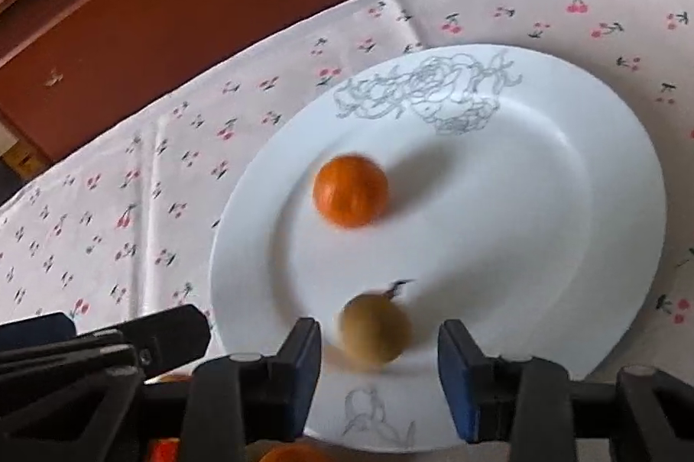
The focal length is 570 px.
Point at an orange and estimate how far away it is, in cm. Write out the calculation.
Pixel: (349, 186)
Endpoints: (313, 191), (387, 191)
Size in pixels = 387 - 313 = 74 px
True size ≈ 3.3 cm
Depth = focal length · true size / size in pixels = 570 · 3.3 / 74 = 25.4 cm
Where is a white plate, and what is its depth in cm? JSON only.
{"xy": [523, 224], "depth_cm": 22.9}
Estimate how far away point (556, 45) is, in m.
0.289
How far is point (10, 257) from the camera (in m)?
0.381
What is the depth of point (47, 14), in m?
0.328
